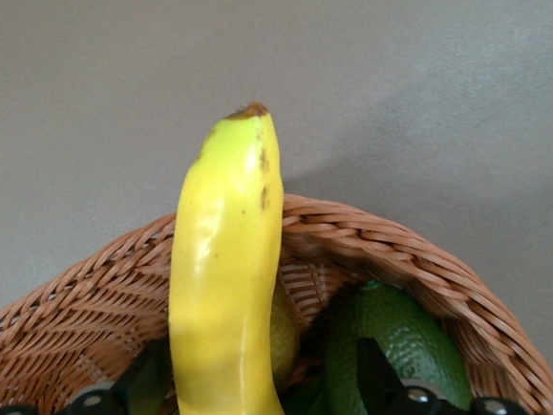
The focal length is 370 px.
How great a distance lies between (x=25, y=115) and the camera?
0.248 meters

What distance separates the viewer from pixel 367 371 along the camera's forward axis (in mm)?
133

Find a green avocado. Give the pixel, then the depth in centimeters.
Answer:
(406, 342), 14.5 centimeters

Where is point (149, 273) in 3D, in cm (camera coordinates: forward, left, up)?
(18.3, 6.3, -3.2)

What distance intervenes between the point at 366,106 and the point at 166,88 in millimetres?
120

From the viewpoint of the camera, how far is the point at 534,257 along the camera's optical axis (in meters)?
0.195

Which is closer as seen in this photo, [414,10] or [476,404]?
[476,404]

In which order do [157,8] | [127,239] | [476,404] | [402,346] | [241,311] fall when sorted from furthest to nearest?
1. [157,8]
2. [127,239]
3. [402,346]
4. [241,311]
5. [476,404]

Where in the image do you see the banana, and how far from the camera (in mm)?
[227,270], 116 mm

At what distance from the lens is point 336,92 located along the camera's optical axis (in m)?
0.209

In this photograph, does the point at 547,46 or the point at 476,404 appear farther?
the point at 547,46

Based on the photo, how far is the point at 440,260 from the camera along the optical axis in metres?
0.139

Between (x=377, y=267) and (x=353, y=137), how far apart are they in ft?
0.262

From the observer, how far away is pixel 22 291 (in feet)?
0.850

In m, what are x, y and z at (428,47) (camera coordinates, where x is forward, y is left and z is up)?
(0.198, -0.082, 0.087)

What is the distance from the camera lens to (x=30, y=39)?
0.243 meters

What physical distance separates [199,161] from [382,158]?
121 mm

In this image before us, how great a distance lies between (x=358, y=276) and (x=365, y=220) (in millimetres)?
64

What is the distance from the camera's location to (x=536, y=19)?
187mm
